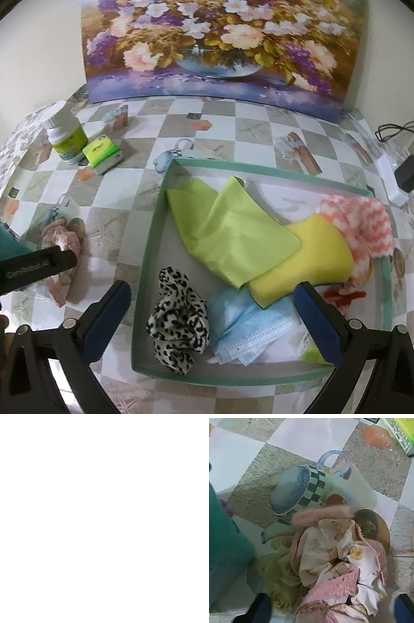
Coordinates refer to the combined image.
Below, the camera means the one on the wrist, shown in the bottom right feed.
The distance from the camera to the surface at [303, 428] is 168 millimetres.
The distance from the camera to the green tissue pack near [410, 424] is 149 millimetres.
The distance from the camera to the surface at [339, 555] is 119 millimetres.
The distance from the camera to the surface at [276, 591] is 129 millimetres.
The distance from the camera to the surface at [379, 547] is 124 millimetres.
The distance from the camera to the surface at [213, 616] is 122 millimetres.
